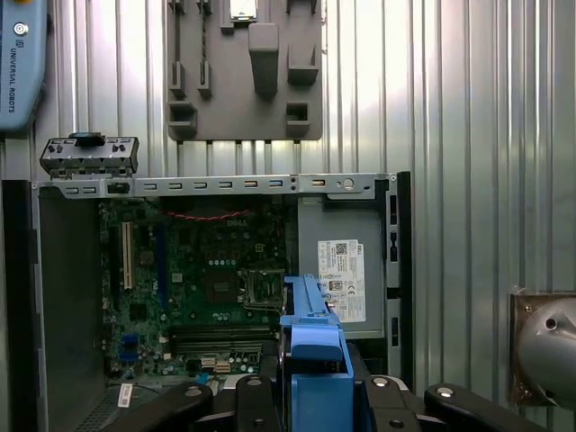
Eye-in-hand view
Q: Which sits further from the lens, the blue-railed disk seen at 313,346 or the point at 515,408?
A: point at 515,408
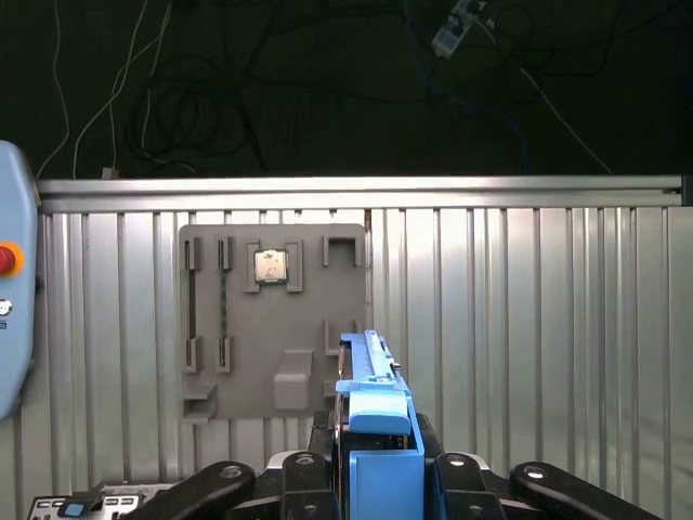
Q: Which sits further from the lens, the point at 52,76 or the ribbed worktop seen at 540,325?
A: point at 52,76
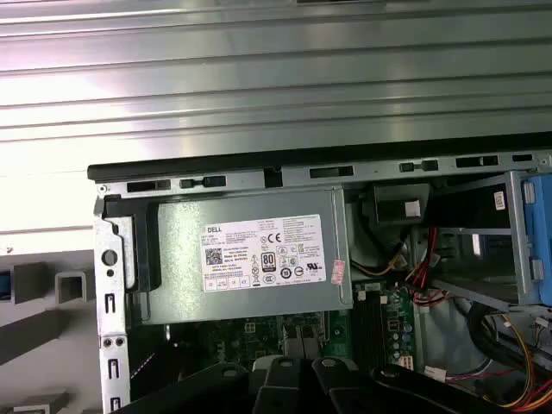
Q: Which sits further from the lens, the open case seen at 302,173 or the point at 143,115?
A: point at 143,115
